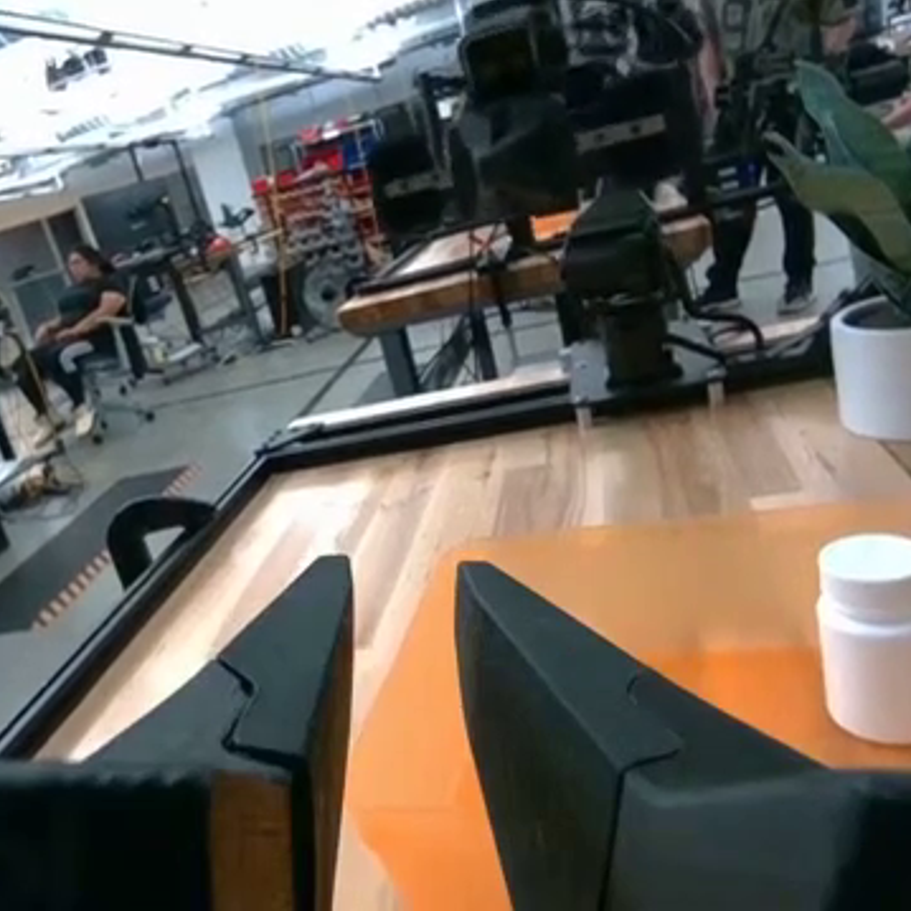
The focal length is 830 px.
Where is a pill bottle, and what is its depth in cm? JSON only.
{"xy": [881, 635], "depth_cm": 29.4}
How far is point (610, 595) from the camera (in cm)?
40.8
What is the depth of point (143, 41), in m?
4.950
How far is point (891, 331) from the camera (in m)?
0.499
